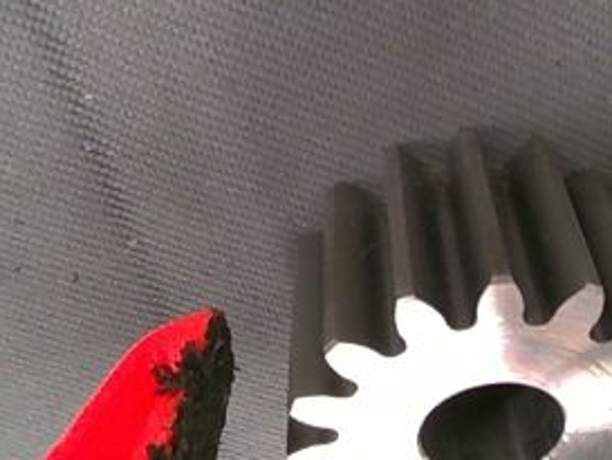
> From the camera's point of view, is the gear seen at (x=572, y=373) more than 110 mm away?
No
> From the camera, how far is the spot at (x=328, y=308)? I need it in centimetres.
It's about 8.4 cm away.
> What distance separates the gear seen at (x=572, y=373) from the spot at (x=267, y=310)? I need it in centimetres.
Roughly 4.1 cm in a straight line.
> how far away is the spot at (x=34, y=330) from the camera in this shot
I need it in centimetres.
The camera is 11.3 cm from the spot at (x=34, y=330).
